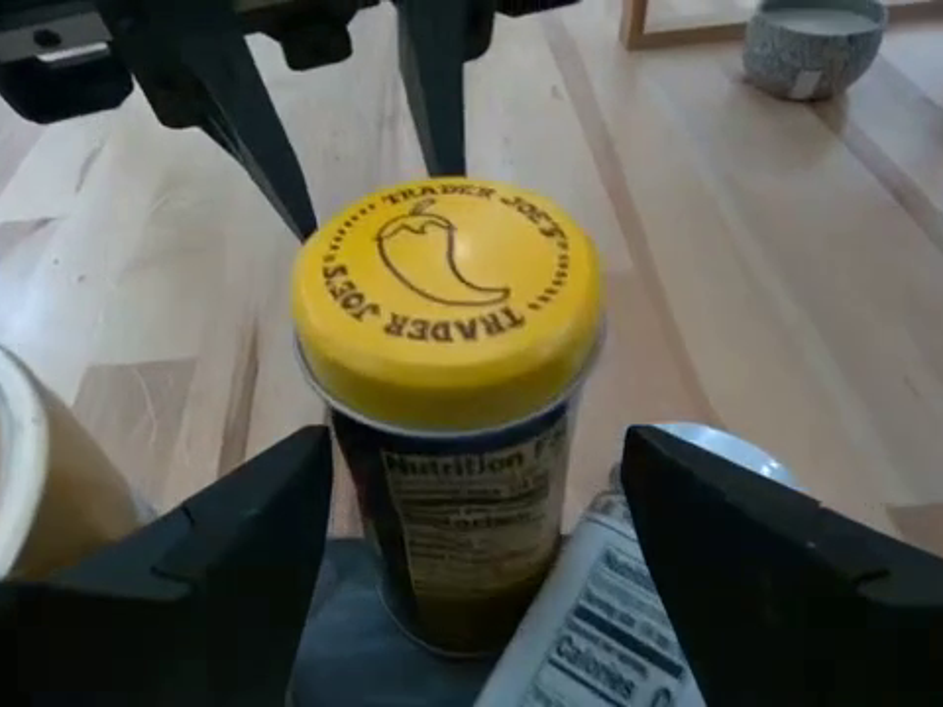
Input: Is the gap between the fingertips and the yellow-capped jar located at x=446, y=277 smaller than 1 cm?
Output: No.
